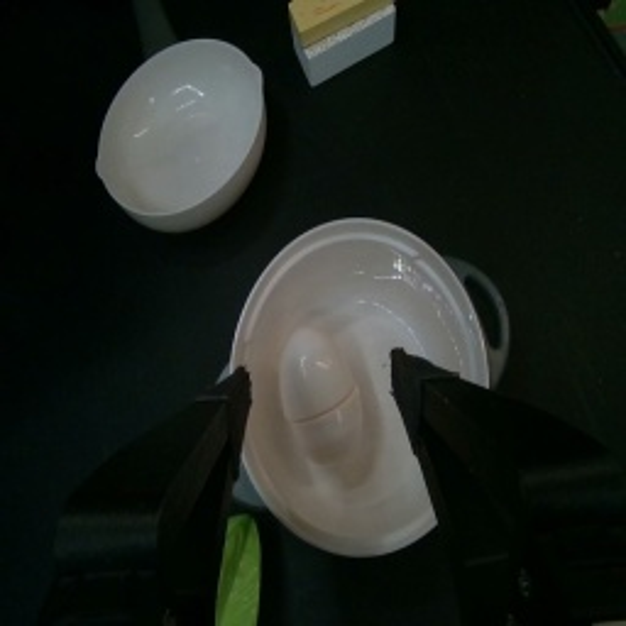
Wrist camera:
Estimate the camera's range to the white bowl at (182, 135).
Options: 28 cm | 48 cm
28 cm
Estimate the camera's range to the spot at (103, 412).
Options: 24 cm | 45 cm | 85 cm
24 cm
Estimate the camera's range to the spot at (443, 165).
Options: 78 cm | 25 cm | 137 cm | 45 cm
25 cm
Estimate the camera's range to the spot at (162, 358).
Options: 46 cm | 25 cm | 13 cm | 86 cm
25 cm
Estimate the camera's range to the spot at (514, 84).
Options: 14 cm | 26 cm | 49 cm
26 cm
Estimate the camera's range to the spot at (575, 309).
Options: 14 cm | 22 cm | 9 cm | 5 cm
22 cm
